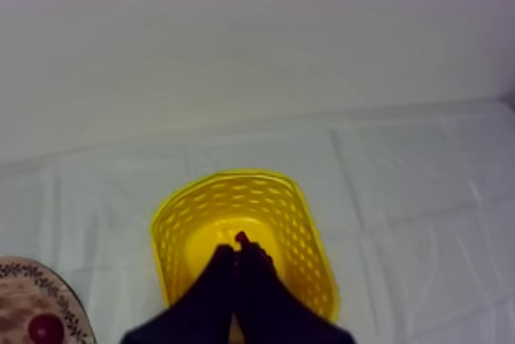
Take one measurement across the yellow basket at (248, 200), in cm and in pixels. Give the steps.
Actual size: about 18.8 cm
Edge pixels: (150, 230), (322, 248)
Size in pixels = sqrt((322 - 150)^2 + (248 - 230)^2) = 173 px
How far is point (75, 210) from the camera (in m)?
0.487
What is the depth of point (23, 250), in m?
0.452
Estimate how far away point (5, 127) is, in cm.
45.2
